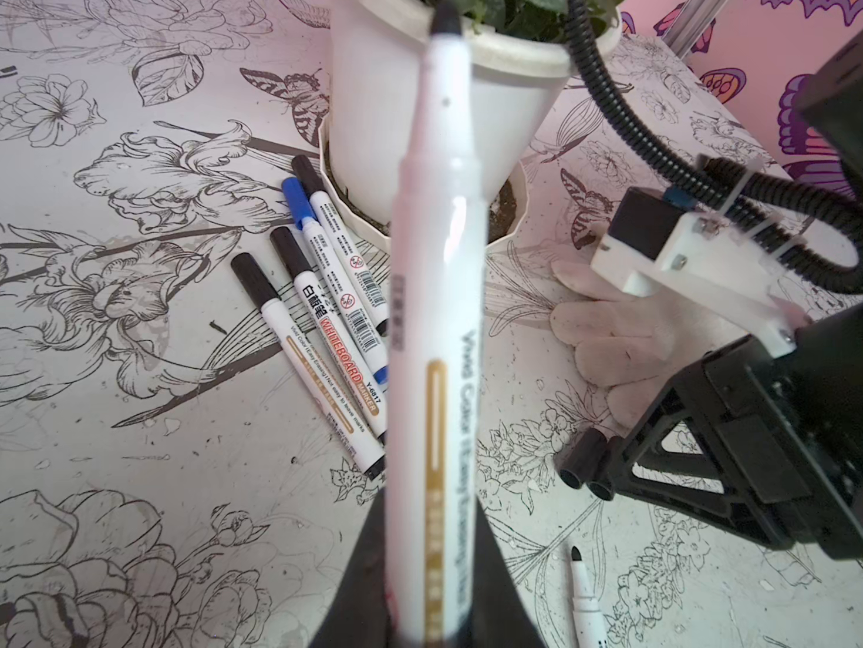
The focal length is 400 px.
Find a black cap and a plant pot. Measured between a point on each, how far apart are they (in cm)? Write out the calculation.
Black cap: at (292, 257), depth ≈ 23.6 cm
Plant pot: at (378, 22), depth ≈ 17.2 cm
Gap in the image plane ≈ 10.8 cm
Depth gap = 23.6 - 17.2 = 6.4 cm
Straight-line distance = √(gap in the image plane² + depth gap²) = √(10.8² + 6.4²) = 12.6 cm
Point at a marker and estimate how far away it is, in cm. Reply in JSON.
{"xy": [316, 375], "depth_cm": 20.4}
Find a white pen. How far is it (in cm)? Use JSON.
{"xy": [441, 509], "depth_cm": 5.1}
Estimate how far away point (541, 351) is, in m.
0.266
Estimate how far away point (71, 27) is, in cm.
29.6
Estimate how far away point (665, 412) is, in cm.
17.8
